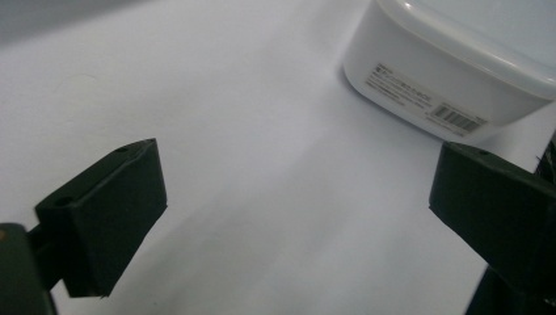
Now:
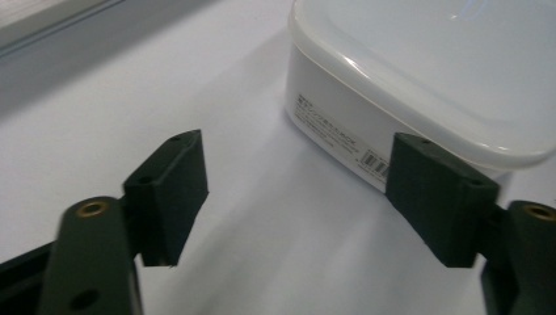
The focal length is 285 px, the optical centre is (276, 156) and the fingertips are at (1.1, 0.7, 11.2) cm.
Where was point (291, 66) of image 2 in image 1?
[364, 28]
